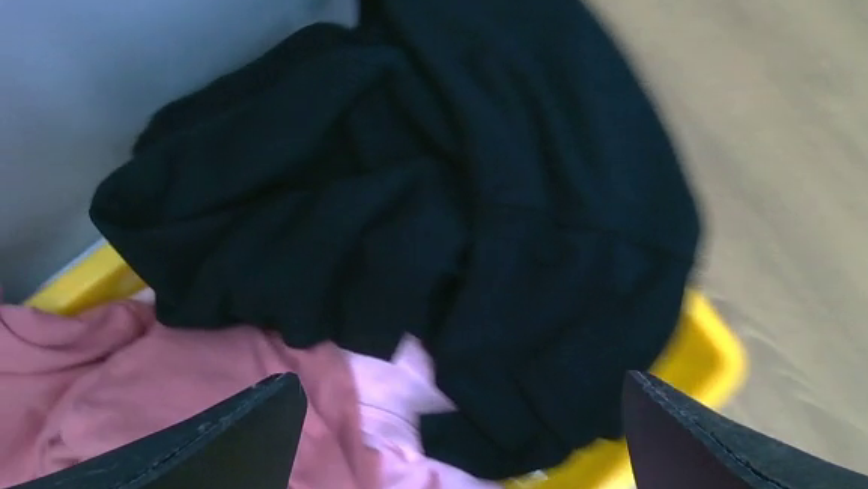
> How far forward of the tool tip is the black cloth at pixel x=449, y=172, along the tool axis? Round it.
The black cloth at pixel x=449, y=172 is 0.12 meters ahead.
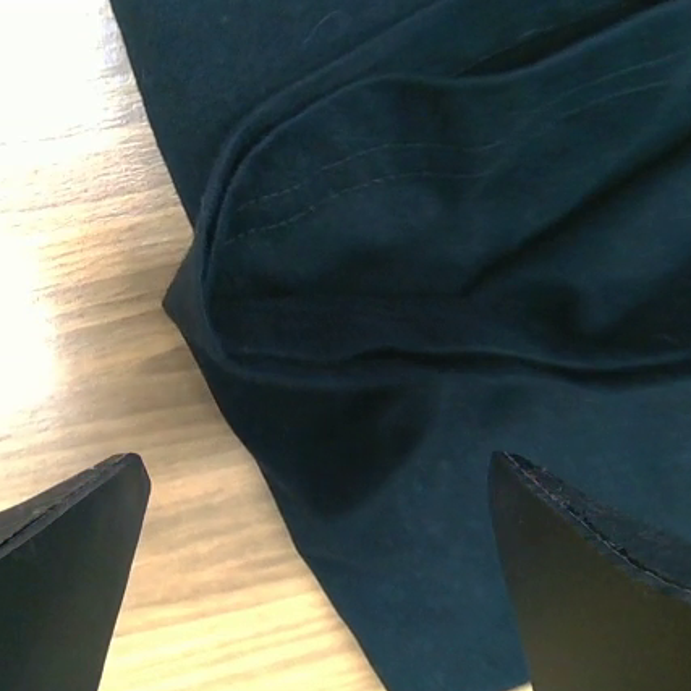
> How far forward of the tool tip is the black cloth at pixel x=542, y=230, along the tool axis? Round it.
The black cloth at pixel x=542, y=230 is 0.05 meters ahead.
